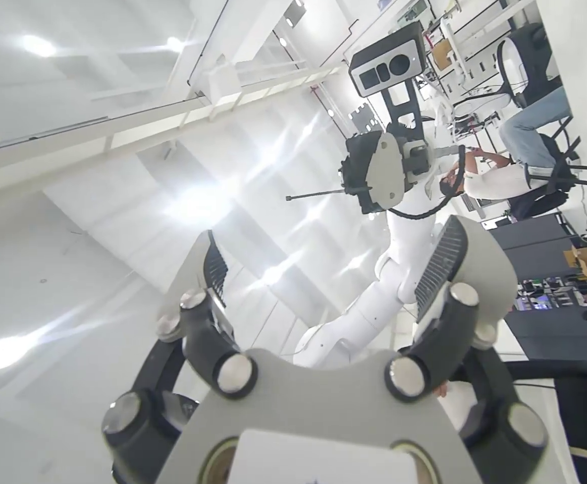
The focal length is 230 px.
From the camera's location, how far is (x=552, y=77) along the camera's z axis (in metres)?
1.48

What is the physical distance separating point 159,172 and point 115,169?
2.465 feet

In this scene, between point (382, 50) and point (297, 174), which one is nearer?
point (382, 50)

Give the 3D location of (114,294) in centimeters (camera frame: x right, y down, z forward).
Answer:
(-314.3, 87.6, 468.1)

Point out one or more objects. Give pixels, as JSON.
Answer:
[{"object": "black zip tie", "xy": [314, 194]}]

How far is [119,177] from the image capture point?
15.213 ft

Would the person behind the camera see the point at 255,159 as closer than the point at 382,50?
No

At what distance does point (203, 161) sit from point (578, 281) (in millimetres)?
7656

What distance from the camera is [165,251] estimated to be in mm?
4995

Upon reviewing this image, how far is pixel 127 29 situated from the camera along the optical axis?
3.99 metres

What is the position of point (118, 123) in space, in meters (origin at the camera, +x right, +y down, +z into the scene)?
(-2.935, -2.049, 4.051)

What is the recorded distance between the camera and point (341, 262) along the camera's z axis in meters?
6.84

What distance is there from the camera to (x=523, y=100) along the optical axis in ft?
5.31

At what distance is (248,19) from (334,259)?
589.4 cm

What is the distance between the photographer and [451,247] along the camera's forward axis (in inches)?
3.17

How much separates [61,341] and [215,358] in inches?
226.86

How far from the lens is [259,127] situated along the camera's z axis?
19.897 ft

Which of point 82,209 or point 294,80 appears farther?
point 294,80
